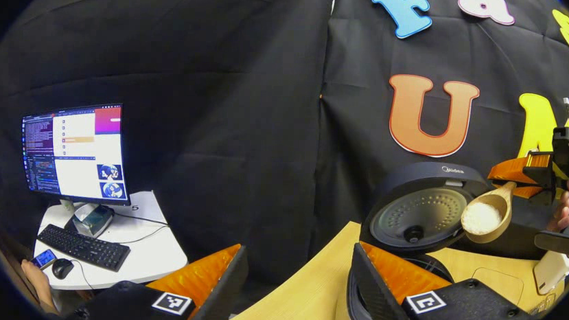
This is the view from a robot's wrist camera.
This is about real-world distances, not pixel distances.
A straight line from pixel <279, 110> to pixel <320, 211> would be 53.2 cm long.
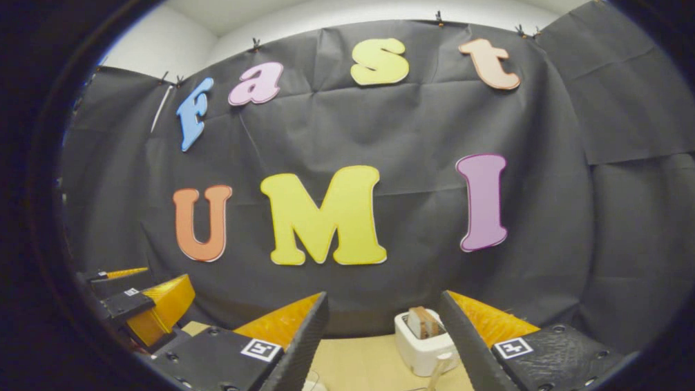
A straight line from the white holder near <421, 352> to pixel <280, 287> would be 46.0 cm long.
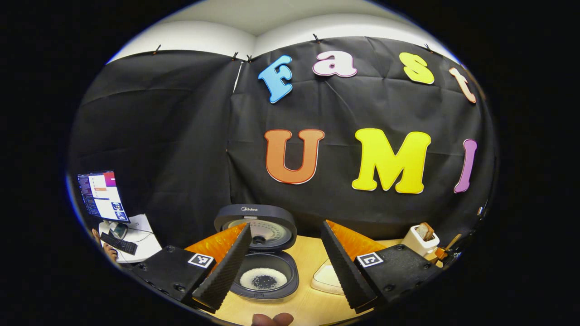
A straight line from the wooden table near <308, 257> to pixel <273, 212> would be 42.2 cm long.
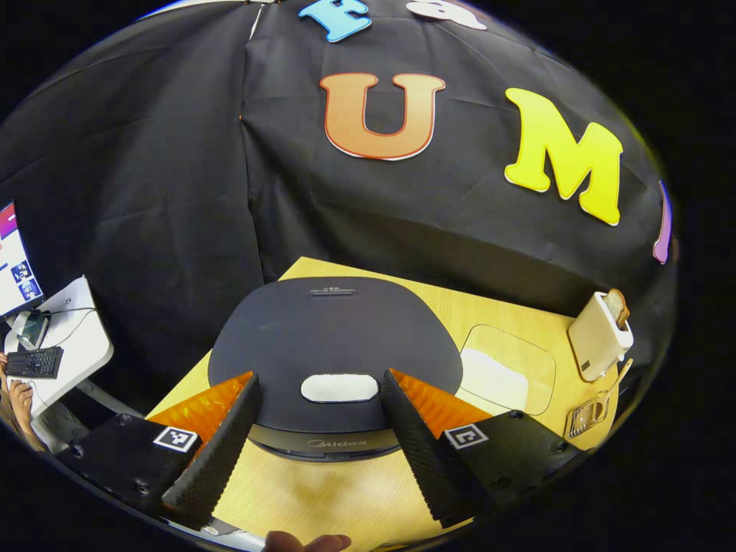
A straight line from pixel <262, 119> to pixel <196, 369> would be 75.4 cm long.
